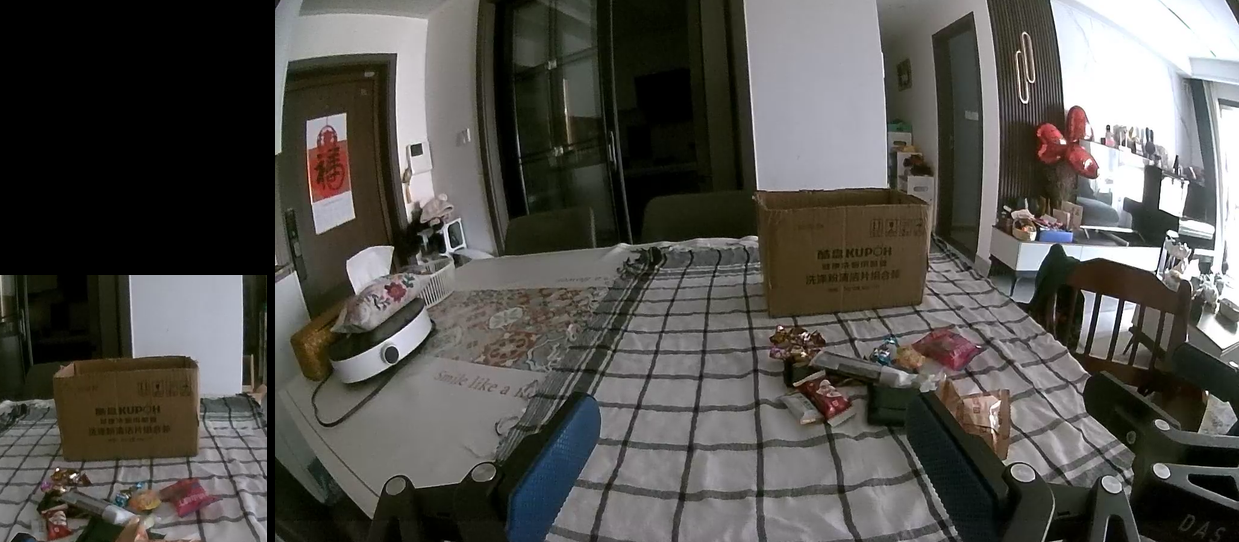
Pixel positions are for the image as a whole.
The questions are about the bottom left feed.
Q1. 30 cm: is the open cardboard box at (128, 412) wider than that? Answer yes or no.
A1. No.

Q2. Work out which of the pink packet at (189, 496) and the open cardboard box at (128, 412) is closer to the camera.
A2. pink packet

